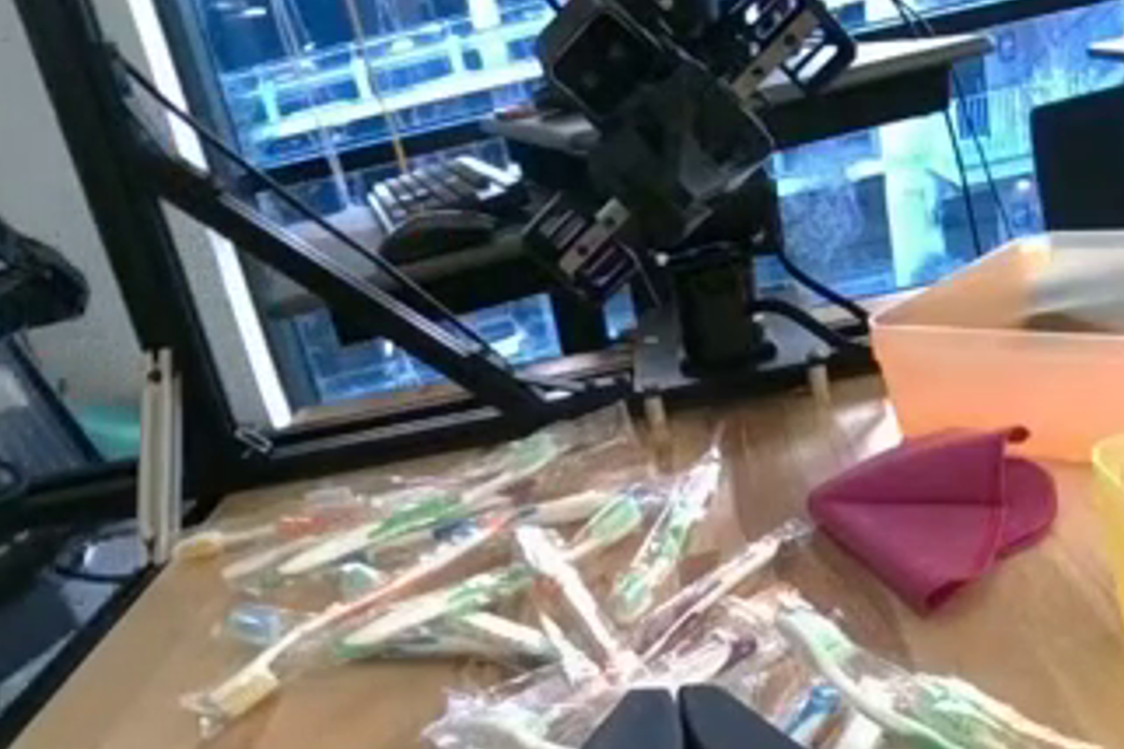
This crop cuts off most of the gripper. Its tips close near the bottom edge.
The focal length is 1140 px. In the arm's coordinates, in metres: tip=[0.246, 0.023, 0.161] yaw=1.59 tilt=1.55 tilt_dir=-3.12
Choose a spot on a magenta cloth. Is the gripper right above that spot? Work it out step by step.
Magenta cloth: at (936, 509)
Where the gripper would land: below the image
Gap right in the image ≈ 0.116 m
Gap up in the image ≈ 0.384 m
Image right, in the arm's axes = (cos(yaw), sin(yaw)) = (cos(1.59), sin(1.59)) = (-0.019, 1.000)
Image up, in the arm's axes = (-sin(yaw), cos(yaw)) = (-1.000, -0.019)
Move = gap right * image right + gap up * image up = 0.116 * (-0.019, 1.000) + 0.384 * (-1.000, -0.019) = (-0.386, 0.109) m
New position = tip + move = (0.246, 0.023) + (-0.386, 0.109) = (-0.140, 0.132) m
Length of the move = sqrt((-0.386)^2 + 0.109^2) = 0.401 m
Lined up (within 0.02 m)? 0.401 >= 0.02, so no
